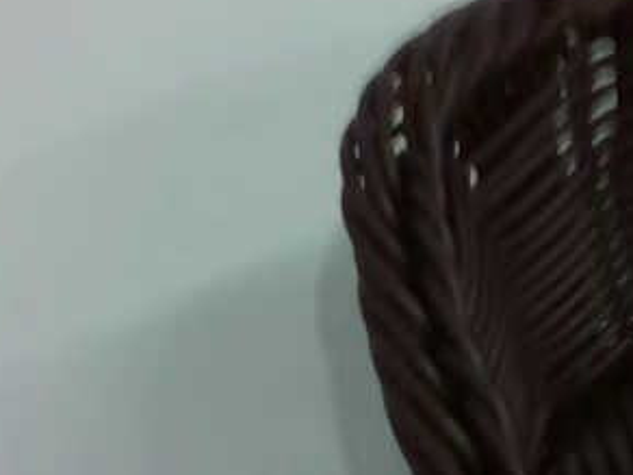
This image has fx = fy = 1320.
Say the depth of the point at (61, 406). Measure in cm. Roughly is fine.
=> Maybe 38 cm.
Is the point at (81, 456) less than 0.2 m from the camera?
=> no
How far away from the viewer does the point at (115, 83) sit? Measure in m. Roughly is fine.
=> It's 0.44 m away.
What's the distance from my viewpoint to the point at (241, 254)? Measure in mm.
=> It's 401 mm away.
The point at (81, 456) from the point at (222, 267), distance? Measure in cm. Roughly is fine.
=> ~7 cm
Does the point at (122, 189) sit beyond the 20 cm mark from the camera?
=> yes
